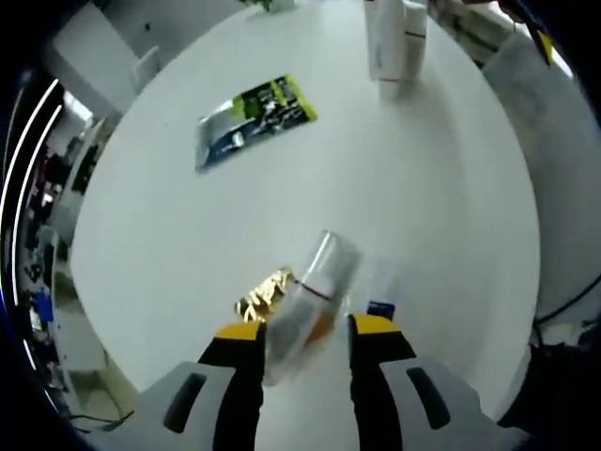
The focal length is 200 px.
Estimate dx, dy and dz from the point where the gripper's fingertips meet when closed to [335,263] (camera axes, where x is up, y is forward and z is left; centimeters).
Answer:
(2.0, 2.9, -2.7)

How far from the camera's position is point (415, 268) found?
138 mm

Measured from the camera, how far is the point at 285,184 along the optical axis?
0.602 ft

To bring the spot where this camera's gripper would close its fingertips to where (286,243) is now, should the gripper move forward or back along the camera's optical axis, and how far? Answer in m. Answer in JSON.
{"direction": "forward", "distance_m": 0.042}

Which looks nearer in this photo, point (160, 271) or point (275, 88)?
point (160, 271)

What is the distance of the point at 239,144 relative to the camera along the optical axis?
0.697 ft

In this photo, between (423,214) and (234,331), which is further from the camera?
(423,214)

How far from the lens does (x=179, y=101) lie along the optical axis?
314 millimetres

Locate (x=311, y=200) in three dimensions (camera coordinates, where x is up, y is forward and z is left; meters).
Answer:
(0.021, 0.173, -0.005)

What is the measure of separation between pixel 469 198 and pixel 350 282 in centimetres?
13.8

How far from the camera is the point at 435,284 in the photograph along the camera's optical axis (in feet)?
0.426

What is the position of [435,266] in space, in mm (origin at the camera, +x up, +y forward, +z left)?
(-33, 134, -105)

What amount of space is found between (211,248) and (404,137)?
0.733 feet

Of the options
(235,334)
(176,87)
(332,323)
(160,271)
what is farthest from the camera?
(176,87)

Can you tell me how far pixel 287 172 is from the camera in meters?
0.187

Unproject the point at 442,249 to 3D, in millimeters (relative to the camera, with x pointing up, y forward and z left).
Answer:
(-20, 136, -114)

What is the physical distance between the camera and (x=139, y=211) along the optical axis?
0.764 ft

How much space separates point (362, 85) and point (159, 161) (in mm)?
329

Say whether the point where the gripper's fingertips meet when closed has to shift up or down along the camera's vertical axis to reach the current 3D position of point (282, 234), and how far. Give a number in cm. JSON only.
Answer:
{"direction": "up", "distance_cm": 4.2}

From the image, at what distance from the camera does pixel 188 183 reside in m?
0.217

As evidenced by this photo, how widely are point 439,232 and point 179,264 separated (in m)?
0.258

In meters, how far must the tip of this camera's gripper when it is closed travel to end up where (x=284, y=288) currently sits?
0.033

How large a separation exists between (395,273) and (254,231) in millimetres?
125

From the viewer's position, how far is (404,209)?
0.153 meters

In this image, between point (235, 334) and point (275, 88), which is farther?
point (275, 88)

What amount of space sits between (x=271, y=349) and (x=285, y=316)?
24mm

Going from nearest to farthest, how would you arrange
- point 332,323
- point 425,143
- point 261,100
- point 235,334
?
1. point 235,334
2. point 332,323
3. point 425,143
4. point 261,100
